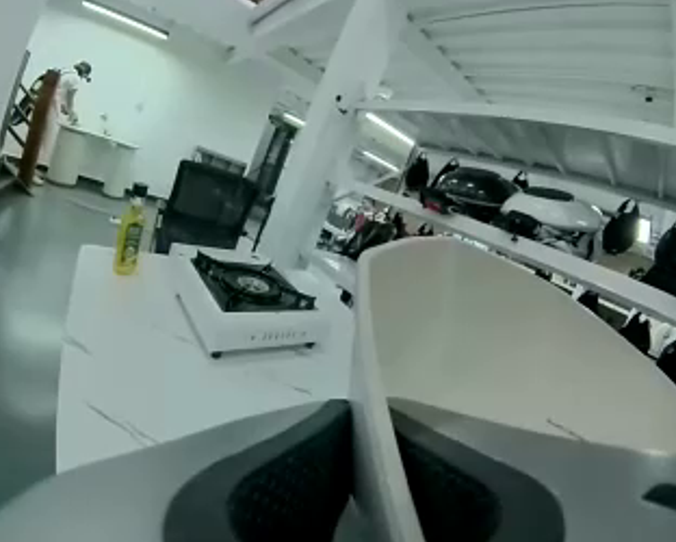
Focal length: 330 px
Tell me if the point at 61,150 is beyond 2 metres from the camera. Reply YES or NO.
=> YES
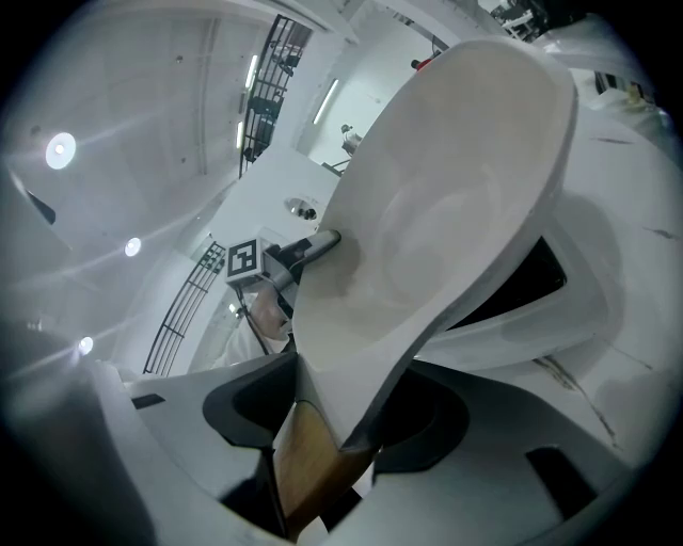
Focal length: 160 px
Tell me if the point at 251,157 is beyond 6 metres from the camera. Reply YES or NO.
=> NO
